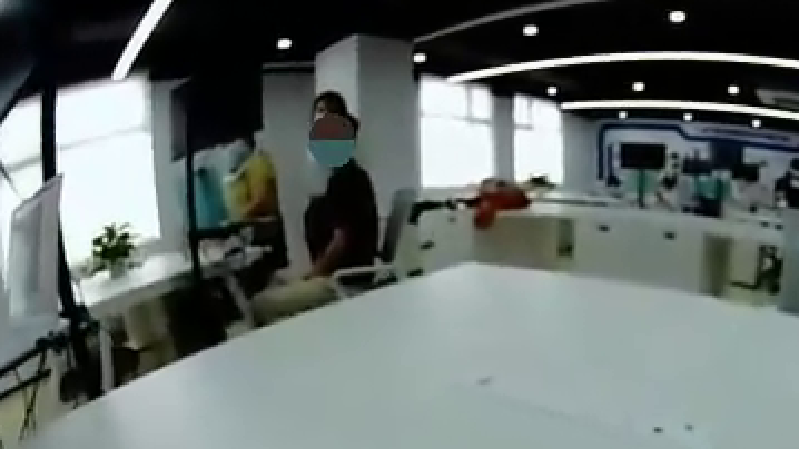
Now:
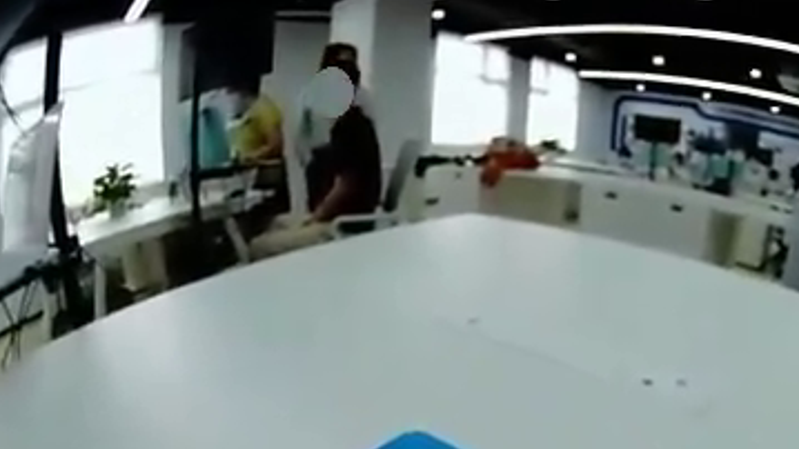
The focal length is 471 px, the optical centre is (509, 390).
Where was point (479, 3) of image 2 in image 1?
[458, 44]
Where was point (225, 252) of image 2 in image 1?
[227, 308]
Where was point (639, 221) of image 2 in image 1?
[634, 252]
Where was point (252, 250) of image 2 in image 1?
[255, 306]
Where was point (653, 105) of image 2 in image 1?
[636, 131]
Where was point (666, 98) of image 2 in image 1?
[649, 123]
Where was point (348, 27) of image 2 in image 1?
[332, 77]
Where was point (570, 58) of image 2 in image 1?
[552, 92]
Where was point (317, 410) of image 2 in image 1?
out of view
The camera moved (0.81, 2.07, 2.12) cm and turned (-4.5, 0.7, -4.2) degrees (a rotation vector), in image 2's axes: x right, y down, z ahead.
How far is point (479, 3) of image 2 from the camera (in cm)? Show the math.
Match in image 1: (458, 44)
Lens distortion: too large to triangulate
Depth ≈ 353.9 cm
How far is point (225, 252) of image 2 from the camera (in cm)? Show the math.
Match in image 1: (227, 308)
Lens distortion: too large to triangulate
Depth ≈ 194.4 cm
